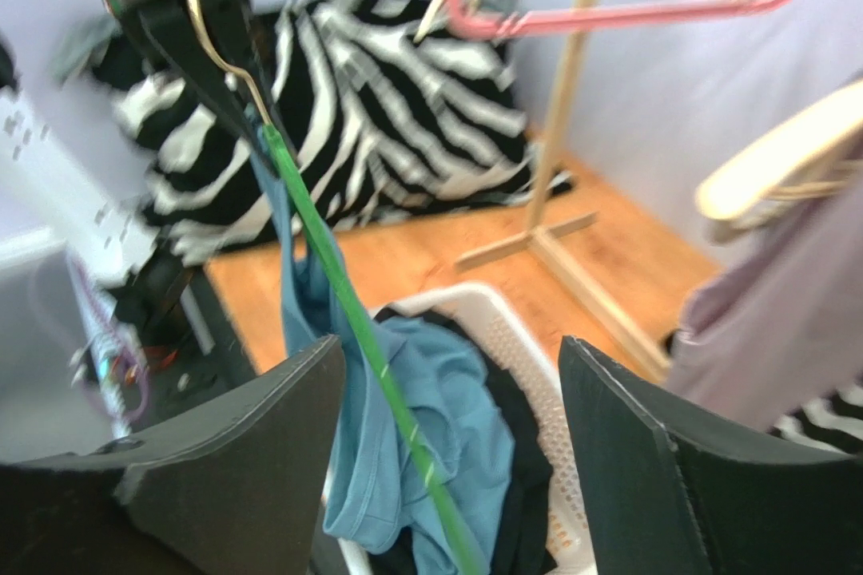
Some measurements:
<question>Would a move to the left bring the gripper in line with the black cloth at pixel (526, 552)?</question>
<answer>nope</answer>
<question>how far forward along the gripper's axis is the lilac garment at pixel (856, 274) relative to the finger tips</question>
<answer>14.2 cm</answer>
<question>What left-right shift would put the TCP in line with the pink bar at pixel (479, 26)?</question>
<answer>right by 2.4 cm</answer>
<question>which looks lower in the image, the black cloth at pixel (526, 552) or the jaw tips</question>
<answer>the black cloth at pixel (526, 552)</answer>
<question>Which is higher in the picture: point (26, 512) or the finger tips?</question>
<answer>the finger tips</answer>
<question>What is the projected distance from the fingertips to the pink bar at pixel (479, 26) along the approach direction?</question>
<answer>41.5 cm</answer>
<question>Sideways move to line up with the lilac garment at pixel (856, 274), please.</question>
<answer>right by 26.9 cm</answer>
